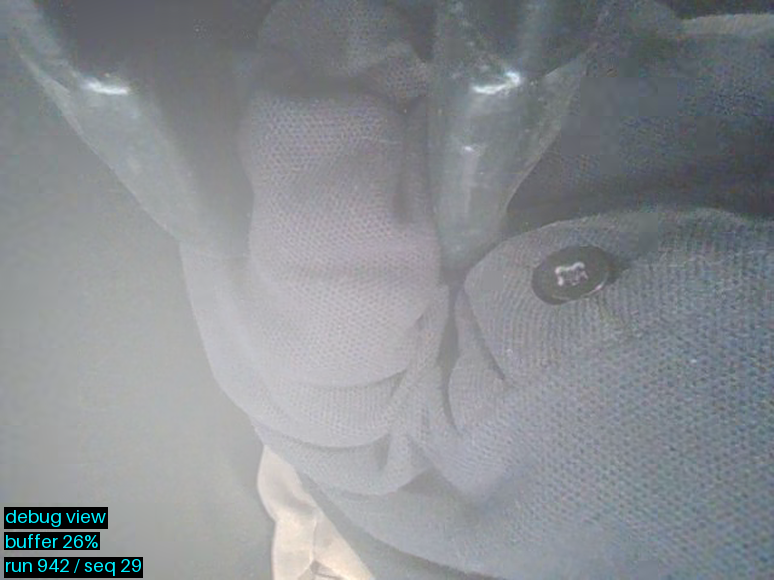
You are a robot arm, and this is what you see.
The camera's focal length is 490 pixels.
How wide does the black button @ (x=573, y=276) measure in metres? 0.012
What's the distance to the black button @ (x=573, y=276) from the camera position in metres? 0.072
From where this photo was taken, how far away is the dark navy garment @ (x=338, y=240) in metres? 0.074
